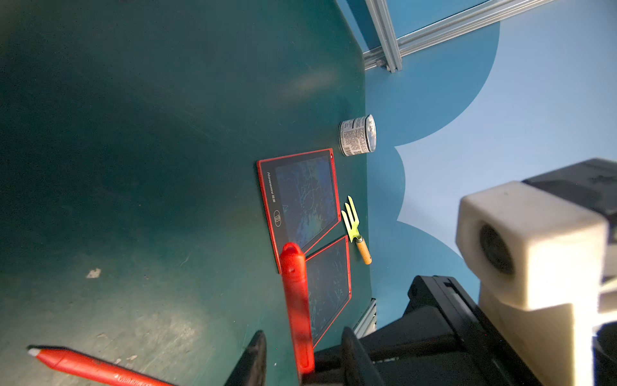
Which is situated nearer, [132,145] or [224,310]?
[132,145]

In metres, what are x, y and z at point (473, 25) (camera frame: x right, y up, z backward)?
(0.402, 0.411, -0.517)

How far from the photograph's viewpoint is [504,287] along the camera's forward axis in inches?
2.78

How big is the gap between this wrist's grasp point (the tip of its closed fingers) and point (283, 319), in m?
0.22

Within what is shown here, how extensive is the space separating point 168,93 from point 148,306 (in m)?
0.15

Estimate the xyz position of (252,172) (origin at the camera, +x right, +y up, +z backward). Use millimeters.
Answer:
(-60, 40, -246)

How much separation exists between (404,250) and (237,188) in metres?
0.57

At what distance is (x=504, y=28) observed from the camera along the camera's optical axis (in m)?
0.50

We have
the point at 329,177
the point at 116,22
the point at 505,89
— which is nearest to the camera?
the point at 116,22

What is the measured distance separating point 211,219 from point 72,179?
93 millimetres

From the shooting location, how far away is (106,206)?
13.7 cm

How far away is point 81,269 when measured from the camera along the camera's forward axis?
127 millimetres

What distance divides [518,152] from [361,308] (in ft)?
1.71

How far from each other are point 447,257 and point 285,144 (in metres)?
0.56

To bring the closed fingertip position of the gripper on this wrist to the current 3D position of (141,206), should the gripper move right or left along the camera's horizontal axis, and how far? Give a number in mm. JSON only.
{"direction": "left", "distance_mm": 116}

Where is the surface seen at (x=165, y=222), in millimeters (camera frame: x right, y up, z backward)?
(-107, -9, -167)

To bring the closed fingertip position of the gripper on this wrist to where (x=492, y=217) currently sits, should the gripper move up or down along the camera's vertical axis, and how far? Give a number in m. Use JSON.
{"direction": "up", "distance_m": 0.048}

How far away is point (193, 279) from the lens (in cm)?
18.6

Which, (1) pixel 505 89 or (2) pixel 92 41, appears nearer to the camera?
(2) pixel 92 41

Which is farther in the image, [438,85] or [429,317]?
[438,85]

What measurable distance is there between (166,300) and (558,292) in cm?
21.2

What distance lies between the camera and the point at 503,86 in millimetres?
513

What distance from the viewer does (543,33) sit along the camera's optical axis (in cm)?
47.8

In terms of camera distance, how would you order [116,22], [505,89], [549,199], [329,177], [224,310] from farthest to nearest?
[505,89]
[329,177]
[224,310]
[116,22]
[549,199]

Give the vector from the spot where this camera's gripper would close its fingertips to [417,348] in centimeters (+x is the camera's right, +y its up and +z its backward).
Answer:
(5.5, -1.2, -1.0)

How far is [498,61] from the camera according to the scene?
1.681ft

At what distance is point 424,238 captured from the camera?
2.026ft
